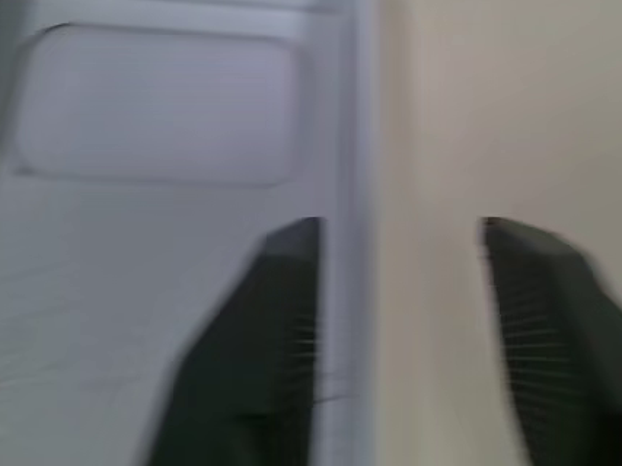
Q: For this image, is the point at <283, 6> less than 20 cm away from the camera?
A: yes
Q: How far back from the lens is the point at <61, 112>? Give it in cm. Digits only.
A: 13.6
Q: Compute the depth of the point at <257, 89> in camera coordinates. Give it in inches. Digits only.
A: 5.5
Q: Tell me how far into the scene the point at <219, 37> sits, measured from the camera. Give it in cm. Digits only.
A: 14.3
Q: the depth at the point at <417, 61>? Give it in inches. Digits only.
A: 5.7
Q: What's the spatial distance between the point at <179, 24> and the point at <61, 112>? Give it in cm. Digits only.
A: 3.6
